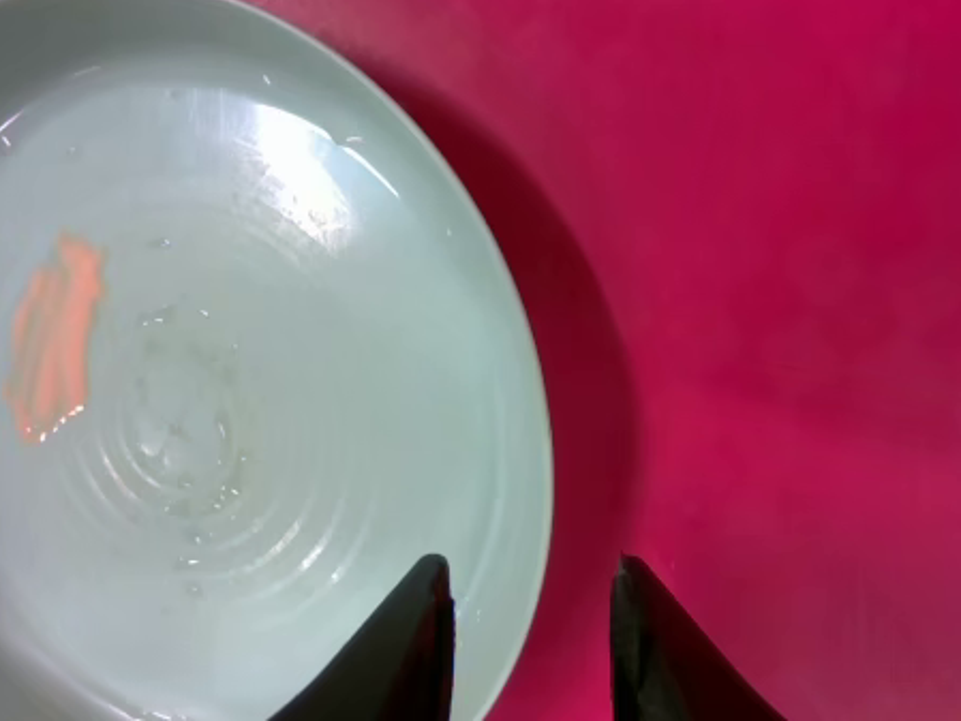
For alignment with the red tray at column 923, row 272, how should the TCP move sideways and vertically in the tool frame in inches? Just the number. Use signs: + is right and up. Answer: 2.8, 1.1
How far are the gripper fingertips from the aqua plate at column 176, row 336 in inches? Just the number. Answer: 4.2
Would a 1 inch advance of the TCP along its approach vector fall short of the red tray at column 923, row 272? Write 1 for yes and 0 for no. Answer: 1
